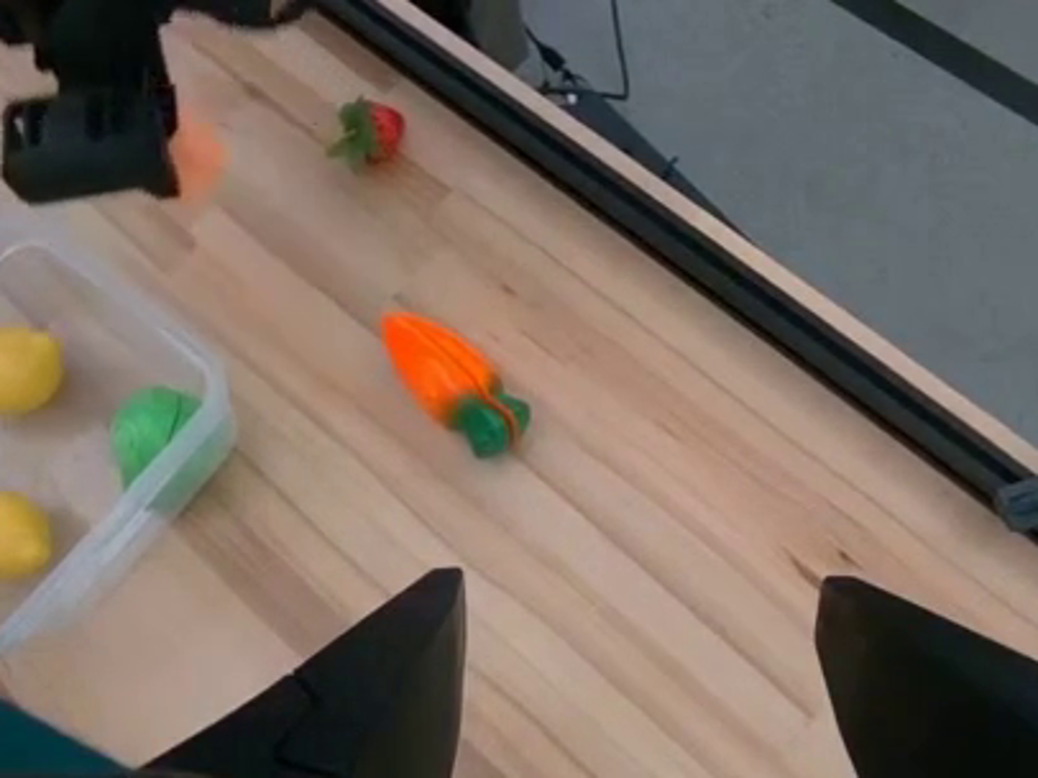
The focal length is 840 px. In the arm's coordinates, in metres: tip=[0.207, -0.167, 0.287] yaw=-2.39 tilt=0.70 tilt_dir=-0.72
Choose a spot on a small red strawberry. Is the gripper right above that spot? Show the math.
Small red strawberry: at (374, 126)
Where the gripper would land: (629, 718)
Error right in the image: about -0.129 m
Error up in the image: about 0.310 m
Image right, in the arm's axes = (cos(yaw), sin(yaw)) = (cos(-2.39), sin(-2.39)) = (-0.731, -0.683)
Image up, in the arm's axes = (-sin(yaw), cos(yaw)) = (0.683, -0.731)
Move = error right * image right + error up * image up = -0.129 * (-0.731, -0.683) + 0.310 * (0.683, -0.731) = (0.306, -0.139) m
Goal = tip + move = (0.207, -0.167) + (0.306, -0.139) = (0.513, -0.306) m
Distance to move = sqrt(0.306^2 + (-0.139)^2) = 0.336 m
Lined up (within 0.02 m)? 0.336 >= 0.02, so no
